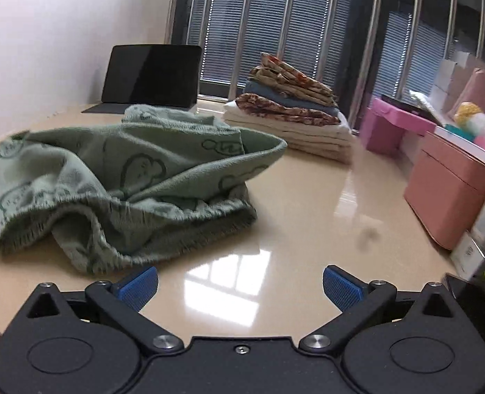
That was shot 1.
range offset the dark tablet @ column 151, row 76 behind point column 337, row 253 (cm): 42
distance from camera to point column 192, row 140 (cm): 27
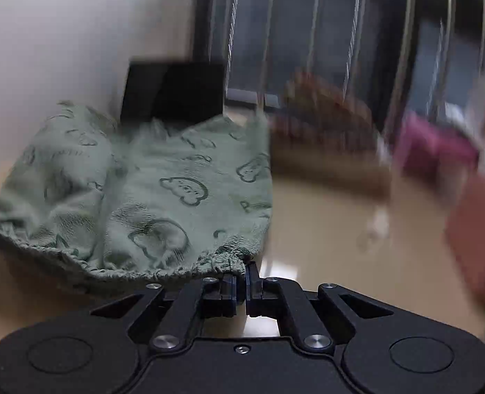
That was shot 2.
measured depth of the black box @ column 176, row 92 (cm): 66
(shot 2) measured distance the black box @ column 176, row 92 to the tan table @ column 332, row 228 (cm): 56
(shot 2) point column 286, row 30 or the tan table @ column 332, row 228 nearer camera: tan table @ column 332, row 228
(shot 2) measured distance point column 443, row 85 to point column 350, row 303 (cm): 79
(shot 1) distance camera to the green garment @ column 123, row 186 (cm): 25
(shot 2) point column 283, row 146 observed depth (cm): 45
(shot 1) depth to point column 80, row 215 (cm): 20
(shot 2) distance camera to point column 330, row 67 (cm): 68
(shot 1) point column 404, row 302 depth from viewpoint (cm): 7
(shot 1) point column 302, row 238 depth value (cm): 27
